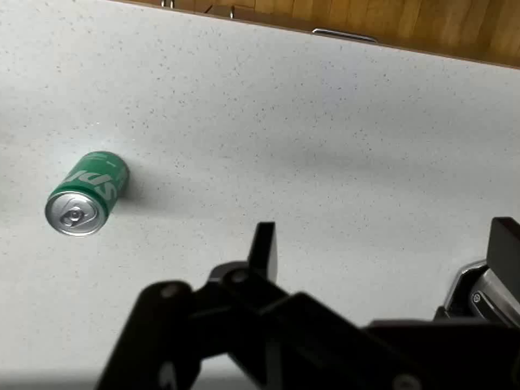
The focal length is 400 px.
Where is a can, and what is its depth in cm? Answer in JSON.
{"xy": [82, 199], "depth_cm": 39.1}
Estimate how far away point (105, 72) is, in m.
0.43
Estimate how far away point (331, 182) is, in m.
0.55
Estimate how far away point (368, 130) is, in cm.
51.8
